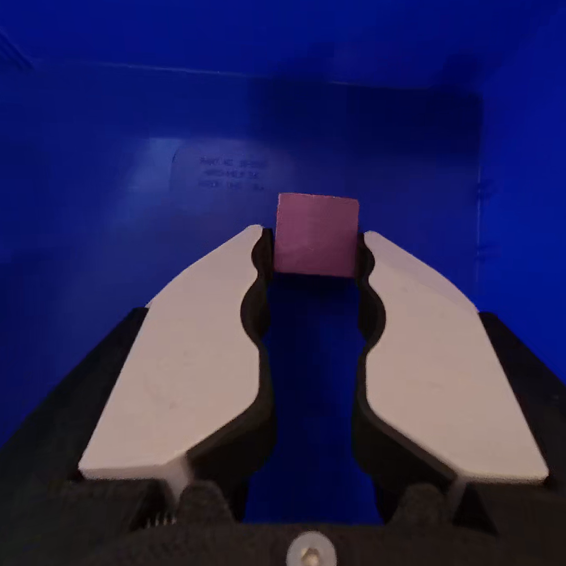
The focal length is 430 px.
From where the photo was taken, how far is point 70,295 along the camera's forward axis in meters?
0.155

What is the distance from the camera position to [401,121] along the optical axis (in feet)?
0.508

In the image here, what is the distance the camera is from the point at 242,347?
0.282 ft

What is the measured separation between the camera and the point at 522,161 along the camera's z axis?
0.127m

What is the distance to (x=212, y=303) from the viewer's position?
98 mm

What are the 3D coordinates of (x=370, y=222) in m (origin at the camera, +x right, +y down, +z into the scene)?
(0.033, -0.023, 0.153)

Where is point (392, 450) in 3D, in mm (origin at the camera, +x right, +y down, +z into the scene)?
(18, 27, 70)

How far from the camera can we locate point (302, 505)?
151 mm

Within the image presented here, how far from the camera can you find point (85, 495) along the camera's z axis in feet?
0.210

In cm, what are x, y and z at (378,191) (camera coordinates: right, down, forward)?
(3.6, -3.4, 15.3)

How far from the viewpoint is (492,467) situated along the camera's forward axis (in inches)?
2.51

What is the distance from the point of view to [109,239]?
15.6 cm
